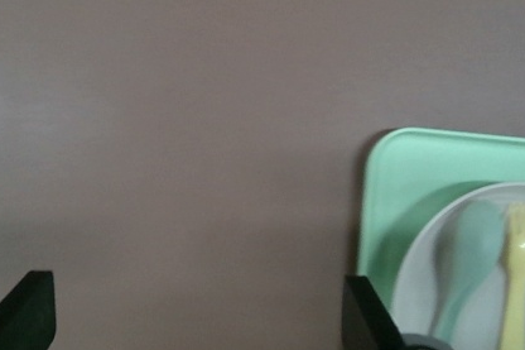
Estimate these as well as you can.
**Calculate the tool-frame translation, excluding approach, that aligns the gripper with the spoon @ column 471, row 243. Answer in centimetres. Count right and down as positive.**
+19.5, +5.3

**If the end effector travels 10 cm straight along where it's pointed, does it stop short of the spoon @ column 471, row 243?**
Yes

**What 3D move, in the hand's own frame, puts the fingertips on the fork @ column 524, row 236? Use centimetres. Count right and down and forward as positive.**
+23.6, +4.8, +20.5

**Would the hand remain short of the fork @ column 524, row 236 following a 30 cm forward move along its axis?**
No

